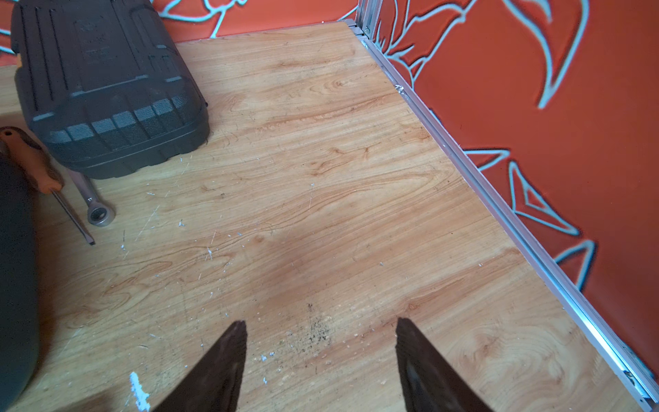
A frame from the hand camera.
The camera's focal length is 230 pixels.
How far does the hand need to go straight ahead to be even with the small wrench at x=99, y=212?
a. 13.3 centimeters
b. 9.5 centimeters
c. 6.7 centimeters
a.
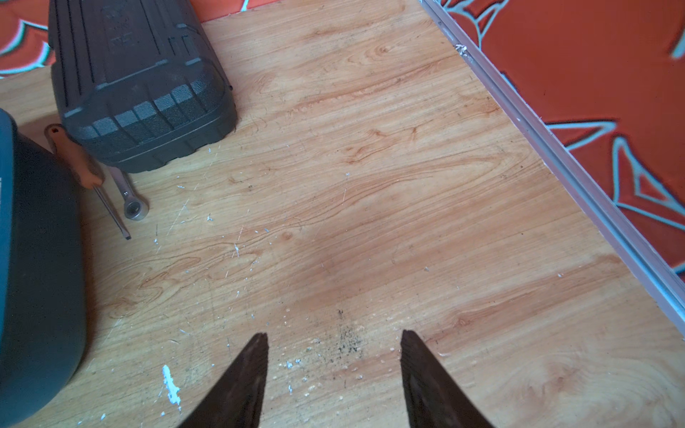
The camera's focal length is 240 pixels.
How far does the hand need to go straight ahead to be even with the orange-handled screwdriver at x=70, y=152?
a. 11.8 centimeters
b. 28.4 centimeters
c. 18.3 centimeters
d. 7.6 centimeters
c.
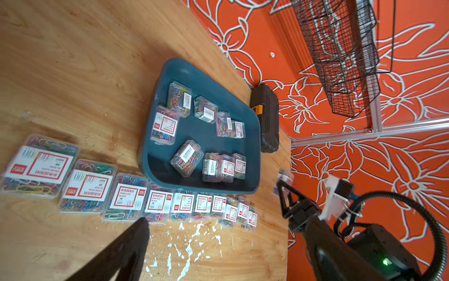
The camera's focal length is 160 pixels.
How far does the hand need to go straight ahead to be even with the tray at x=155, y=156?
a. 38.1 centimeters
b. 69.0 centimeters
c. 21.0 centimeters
c.
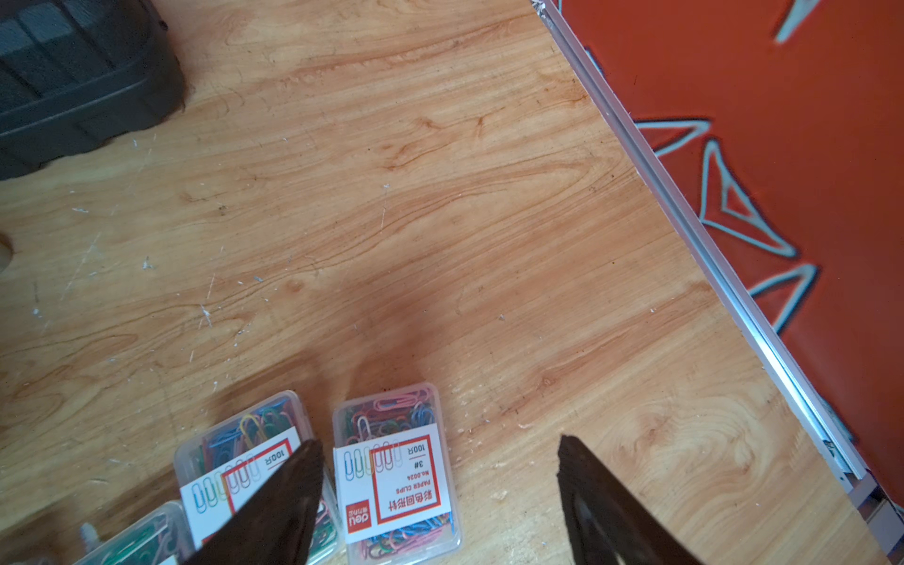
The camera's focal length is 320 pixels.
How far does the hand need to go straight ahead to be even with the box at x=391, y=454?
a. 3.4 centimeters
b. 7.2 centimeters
a.
